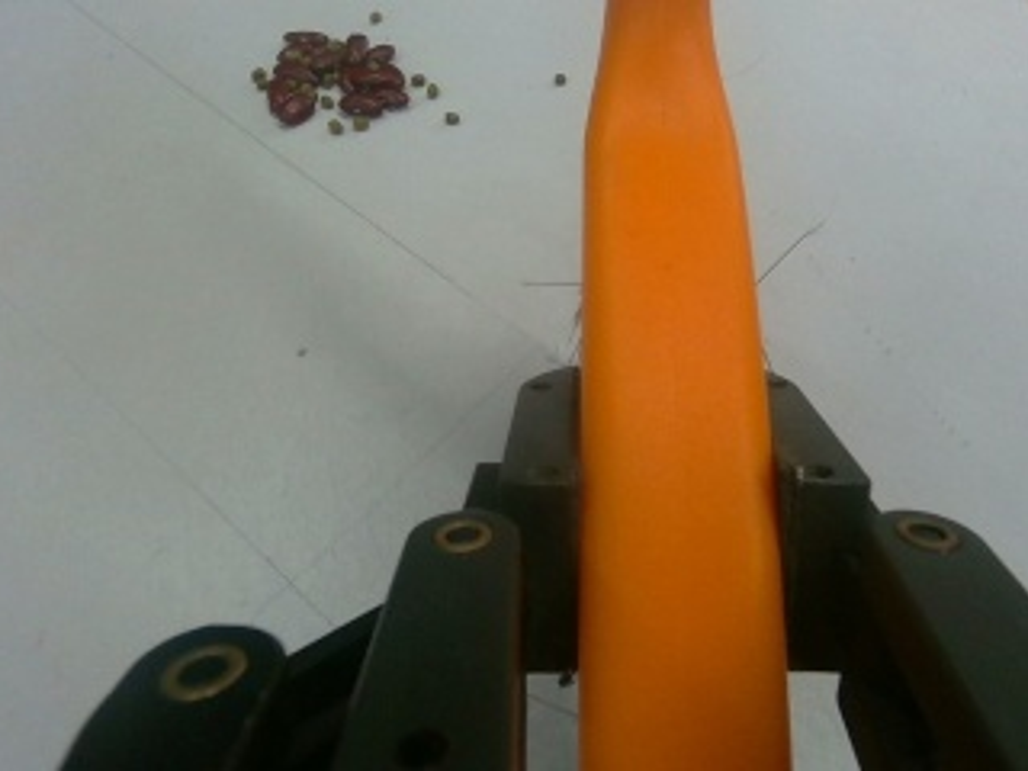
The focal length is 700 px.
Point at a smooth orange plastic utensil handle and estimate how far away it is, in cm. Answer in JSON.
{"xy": [682, 618], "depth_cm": 7.4}
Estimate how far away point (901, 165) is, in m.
0.259
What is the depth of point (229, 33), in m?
0.272
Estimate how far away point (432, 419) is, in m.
0.194
